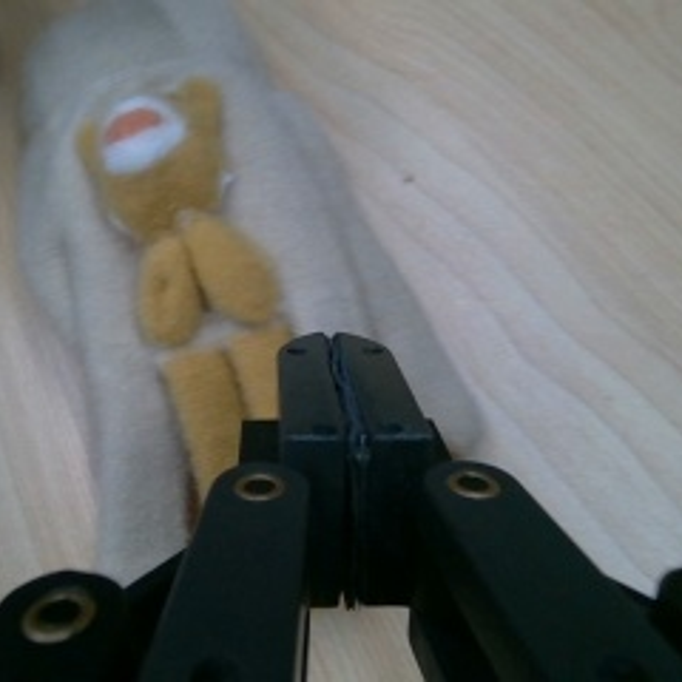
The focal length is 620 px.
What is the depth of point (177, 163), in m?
0.149
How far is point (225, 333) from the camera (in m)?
0.151
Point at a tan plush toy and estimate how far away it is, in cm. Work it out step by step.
Location: (152, 149)
Endpoints: (137, 306), (269, 262)
Apparent size = √((269 - 137)² + (306 - 262)²) = 139 px
Real size ≈ 3.4 cm
Distance from the camera = focal length × real size / apparent size = 620 × 3.4 / 139 = 15.2 cm
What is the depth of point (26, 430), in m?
0.183
